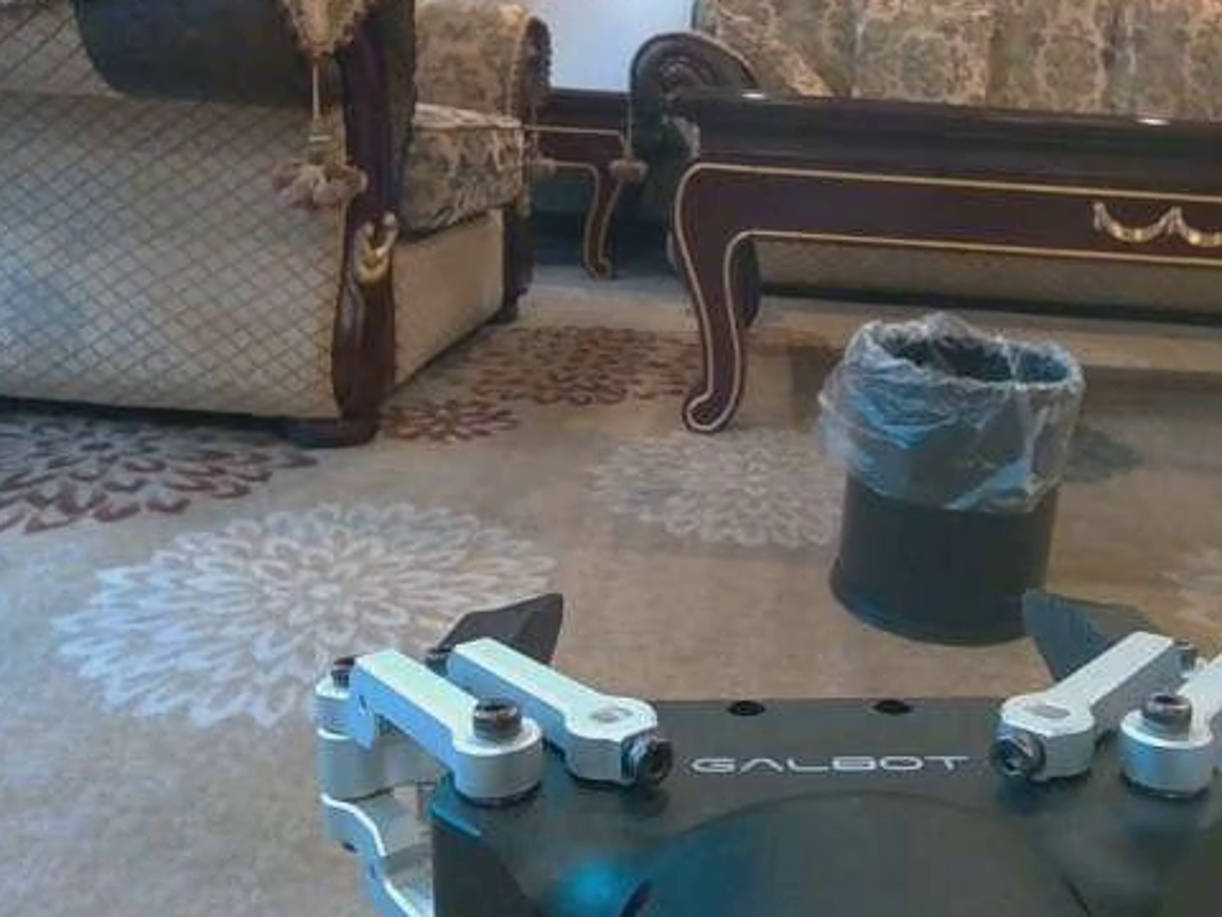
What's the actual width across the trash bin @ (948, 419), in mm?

Around 225 mm across.

